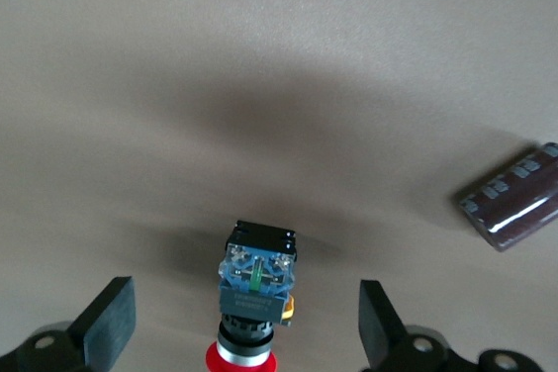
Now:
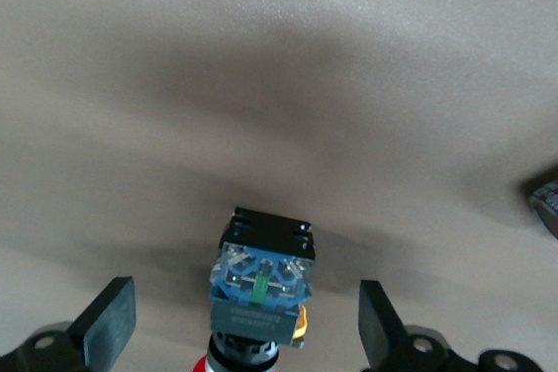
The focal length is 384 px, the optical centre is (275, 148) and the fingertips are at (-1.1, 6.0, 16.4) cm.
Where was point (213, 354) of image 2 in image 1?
[221, 333]
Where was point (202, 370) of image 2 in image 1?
[214, 348]
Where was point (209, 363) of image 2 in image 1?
[219, 341]
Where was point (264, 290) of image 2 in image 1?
[258, 280]
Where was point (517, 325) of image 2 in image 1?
[465, 309]
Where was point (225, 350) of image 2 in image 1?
[230, 329]
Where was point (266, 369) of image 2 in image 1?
[264, 344]
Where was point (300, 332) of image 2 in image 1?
[288, 314]
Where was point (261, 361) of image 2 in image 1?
[259, 337]
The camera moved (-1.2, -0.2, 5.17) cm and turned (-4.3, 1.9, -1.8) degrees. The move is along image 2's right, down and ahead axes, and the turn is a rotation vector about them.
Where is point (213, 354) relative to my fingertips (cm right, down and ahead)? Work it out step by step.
Same point in image 1: (221, 333)
Lens distortion: small
With the camera's turn undone = (221, 333) rotated by (4.3, -1.9, 1.8) degrees = (205, 298)
Shift in y = 298 - 354 = -56 px
Pixels from centre = 298 - 148 = 150 px
Depth = (focal length * move down - pixels from centre * move ahead) / shift = (384 * (-0.2) - 150 * 5.17) / (-56) = (-76.8 - 775.5) / (-56) = -852.3 / (-56) = 15.2 cm
Right of the camera = (x - centre x) * depth / focal length = (213 - 275) * 15.2 / 384 = -2.5 cm
Down from the camera = (y - centre y) * depth / focal length = (354 - 148) * 15.2 / 384 = 8.2 cm
From the fingertips = (right, down, depth) - fingertips = (-2.5, 8.2, 15.2) - (-1.1, 6.0, 16.4) = (-1.4, 2.2, -1.2) cm
Between the fingers? no
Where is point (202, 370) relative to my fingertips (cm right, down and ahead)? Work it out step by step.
Same point in image 1: (214, 348)
Lens distortion: small
With the camera's turn undone = (214, 348) rotated by (4.3, -1.9, 1.8) degrees = (198, 312)
Shift in y = 312 - 370 = -58 px
Pixels from centre = 312 - 148 = 164 px
Depth = (focal length * move down - pixels from centre * move ahead) / shift = (384 * (-0.2) - 164 * 5.17) / (-58) = (-76.8 - 847.88) / (-58) = -924.68 / (-58) = 15.9 cm
Right of the camera = (x - centre x) * depth / focal length = (202 - 275) * 15.9 / 384 = -3.0 cm
Down from the camera = (y - centre y) * depth / focal length = (370 - 148) * 15.9 / 384 = 9.2 cm
From the fingertips = (right, down, depth) - fingertips = (-3.0, 9.2, 15.9) - (-1.1, 6.0, 16.4) = (-1.9, 3.2, -0.5) cm
Between the fingers? no
